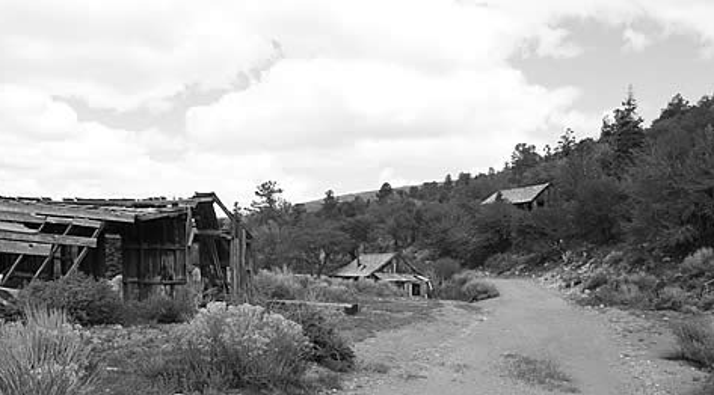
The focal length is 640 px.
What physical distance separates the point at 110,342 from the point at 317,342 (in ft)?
11.8

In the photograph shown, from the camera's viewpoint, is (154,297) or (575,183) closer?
(154,297)

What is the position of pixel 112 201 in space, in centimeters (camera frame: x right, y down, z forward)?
(-681, 11, 1759)

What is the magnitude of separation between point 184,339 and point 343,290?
67.6ft

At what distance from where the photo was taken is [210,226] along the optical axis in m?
20.2

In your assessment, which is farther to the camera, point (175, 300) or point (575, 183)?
point (575, 183)

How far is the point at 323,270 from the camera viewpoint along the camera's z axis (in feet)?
204

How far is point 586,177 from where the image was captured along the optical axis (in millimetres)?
52938

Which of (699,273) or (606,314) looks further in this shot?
(699,273)

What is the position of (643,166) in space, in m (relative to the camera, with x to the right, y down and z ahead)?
(16.29, -1.74, 36.97)

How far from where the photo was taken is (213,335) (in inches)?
350

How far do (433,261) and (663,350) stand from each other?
50048 mm

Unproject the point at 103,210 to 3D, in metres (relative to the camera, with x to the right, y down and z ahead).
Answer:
(-6.20, 0.31, 15.45)

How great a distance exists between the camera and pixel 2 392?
5.66m

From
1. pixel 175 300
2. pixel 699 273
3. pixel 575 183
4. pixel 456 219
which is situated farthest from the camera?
pixel 456 219

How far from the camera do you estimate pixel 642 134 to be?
58895 millimetres

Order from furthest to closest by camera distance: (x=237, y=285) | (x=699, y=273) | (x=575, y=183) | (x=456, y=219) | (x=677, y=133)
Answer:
(x=456, y=219) → (x=575, y=183) → (x=677, y=133) → (x=699, y=273) → (x=237, y=285)

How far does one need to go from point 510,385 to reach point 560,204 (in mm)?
46206

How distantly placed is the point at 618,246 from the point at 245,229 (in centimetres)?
2894

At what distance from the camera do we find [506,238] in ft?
196

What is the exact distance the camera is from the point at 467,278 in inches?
1945

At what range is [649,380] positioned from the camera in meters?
10.9

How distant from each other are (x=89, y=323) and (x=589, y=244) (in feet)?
131
